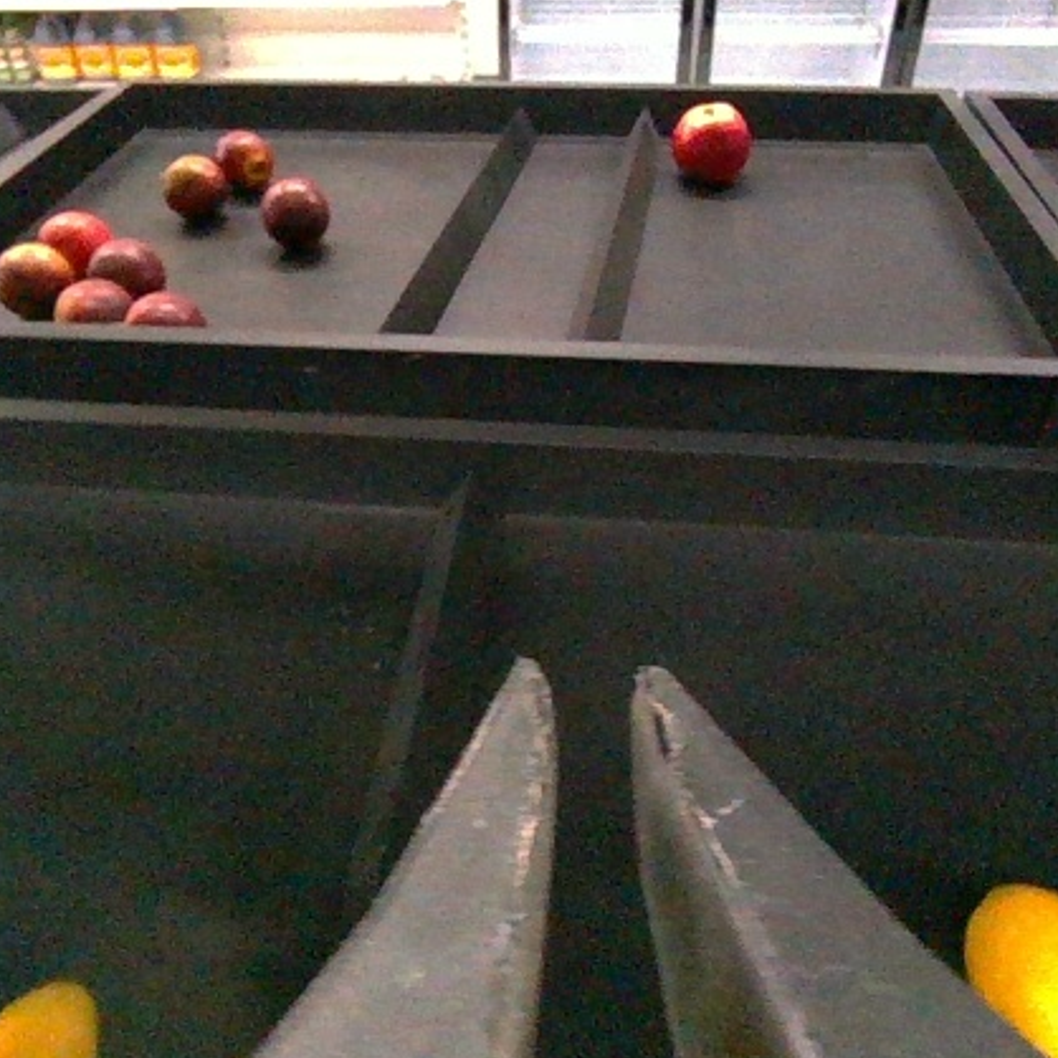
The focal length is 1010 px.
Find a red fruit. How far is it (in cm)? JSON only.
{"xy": [712, 140], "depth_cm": 129.7}
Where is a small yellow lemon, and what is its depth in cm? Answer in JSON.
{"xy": [1044, 963], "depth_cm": 46.6}
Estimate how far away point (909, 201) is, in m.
1.319
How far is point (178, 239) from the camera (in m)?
1.232
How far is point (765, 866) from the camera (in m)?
0.070
